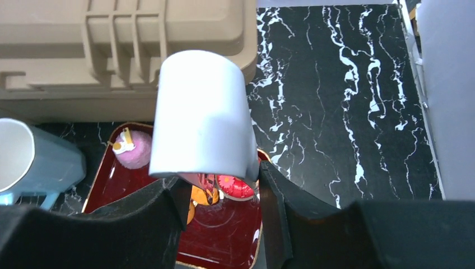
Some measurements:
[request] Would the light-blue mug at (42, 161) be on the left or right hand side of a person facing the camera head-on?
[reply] right
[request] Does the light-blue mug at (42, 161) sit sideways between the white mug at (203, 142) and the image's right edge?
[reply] no
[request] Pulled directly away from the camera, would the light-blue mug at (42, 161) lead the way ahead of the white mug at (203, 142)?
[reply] yes
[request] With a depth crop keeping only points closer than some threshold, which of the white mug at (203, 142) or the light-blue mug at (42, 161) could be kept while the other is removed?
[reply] the white mug
